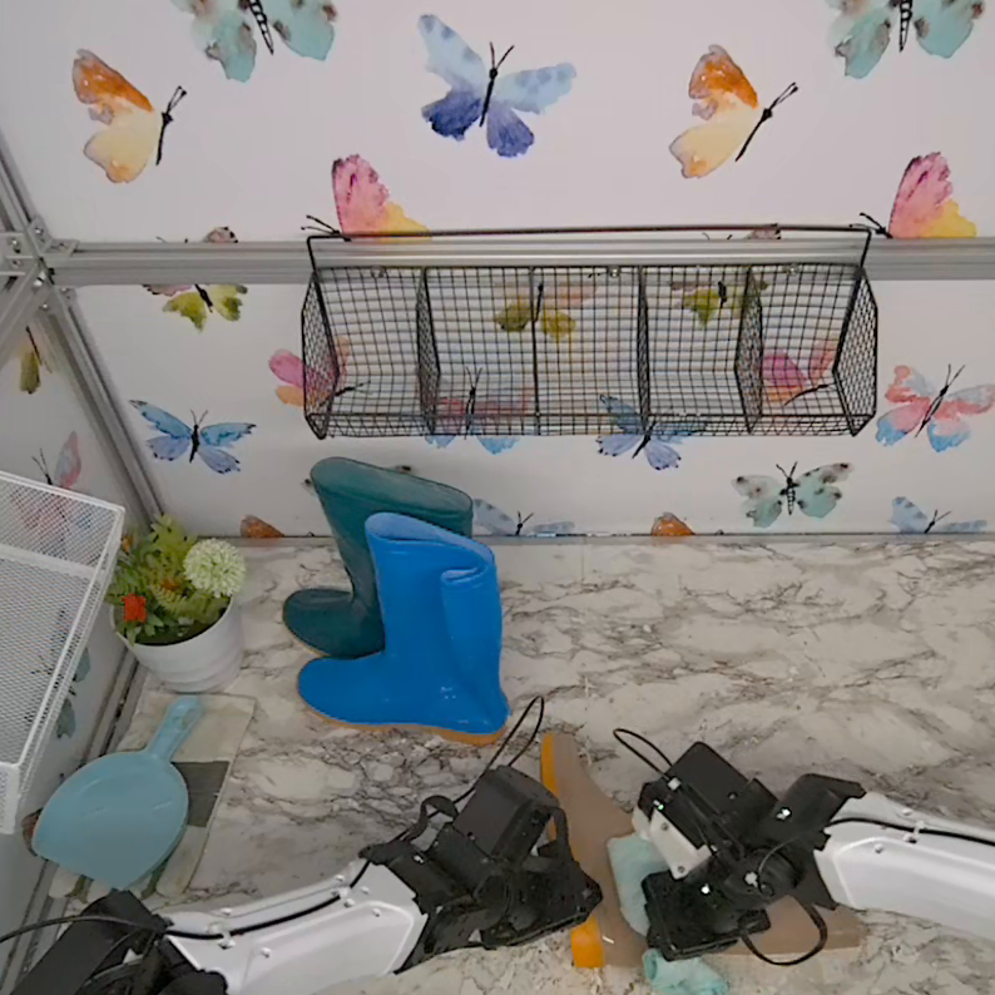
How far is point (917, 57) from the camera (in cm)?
83.1
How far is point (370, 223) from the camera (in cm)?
93.7
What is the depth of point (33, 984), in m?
0.459
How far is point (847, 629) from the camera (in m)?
1.146
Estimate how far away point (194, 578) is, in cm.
98.1
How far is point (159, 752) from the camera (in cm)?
99.3
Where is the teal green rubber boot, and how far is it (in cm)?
(332, 622), 108.9 cm
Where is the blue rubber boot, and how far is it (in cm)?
(439, 595), 85.0 cm
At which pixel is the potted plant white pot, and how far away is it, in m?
(178, 620), 1.028 m
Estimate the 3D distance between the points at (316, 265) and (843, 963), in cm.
84.4
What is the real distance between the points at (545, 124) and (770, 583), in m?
0.580
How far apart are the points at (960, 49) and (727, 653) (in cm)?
62.9
